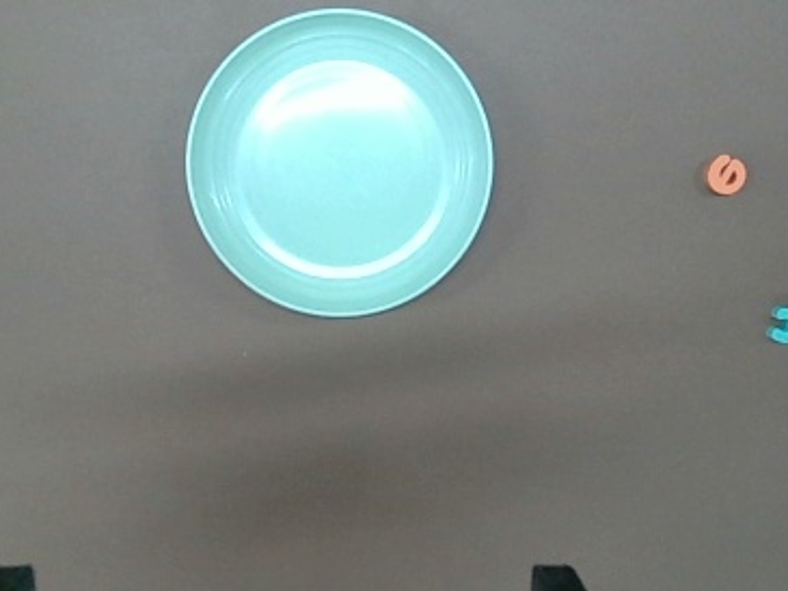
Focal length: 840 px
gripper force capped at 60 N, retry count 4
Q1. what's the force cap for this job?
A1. 60 N

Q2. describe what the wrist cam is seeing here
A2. A round, shiny turquoise plate sits on a plain grey-brown surface. To its right is a small orange piece shaped like a 6 or 9, and part of a small blue piece shows at the right edge. Two dark gripper tips poke in at the bottom.

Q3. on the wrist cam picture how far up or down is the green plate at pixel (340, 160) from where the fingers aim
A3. 0.10 m up

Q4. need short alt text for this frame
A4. Tabletop seen from above by a gripper camera

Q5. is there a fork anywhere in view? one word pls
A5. No

